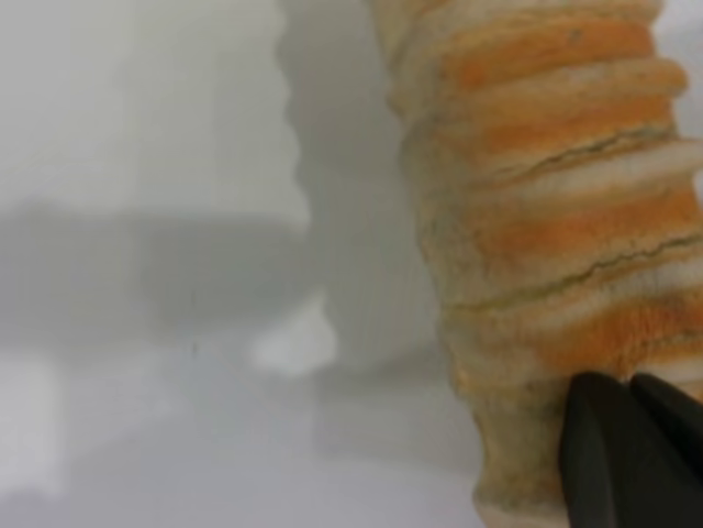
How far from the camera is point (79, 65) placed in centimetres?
15.8

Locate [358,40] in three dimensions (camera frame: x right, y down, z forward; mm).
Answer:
(0, -62, 180)

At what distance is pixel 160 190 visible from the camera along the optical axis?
0.537ft

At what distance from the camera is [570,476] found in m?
0.118

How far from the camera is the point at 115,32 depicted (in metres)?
0.160

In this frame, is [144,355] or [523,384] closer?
[523,384]

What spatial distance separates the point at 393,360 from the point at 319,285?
2.9 cm

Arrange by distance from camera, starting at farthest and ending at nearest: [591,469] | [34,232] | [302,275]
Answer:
[302,275]
[34,232]
[591,469]

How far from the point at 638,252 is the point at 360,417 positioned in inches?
3.40

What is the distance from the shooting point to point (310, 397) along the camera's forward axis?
17.6 cm

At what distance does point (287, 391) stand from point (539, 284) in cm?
7.7

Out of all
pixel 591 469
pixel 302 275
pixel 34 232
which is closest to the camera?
pixel 591 469

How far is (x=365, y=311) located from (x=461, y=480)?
0.056 m

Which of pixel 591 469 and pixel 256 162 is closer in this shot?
pixel 591 469

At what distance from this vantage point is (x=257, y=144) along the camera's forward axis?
6.75 inches

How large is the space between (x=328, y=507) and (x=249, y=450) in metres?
0.027

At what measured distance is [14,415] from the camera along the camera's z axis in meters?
0.154

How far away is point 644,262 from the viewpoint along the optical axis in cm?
12.5

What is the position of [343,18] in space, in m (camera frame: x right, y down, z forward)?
(-0.004, -0.067, 0.179)

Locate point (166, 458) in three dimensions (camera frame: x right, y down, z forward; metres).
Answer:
(-0.047, 0.045, 0.164)

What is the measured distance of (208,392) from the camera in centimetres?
16.7

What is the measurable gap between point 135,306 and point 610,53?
118mm

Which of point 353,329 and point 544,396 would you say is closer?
point 544,396
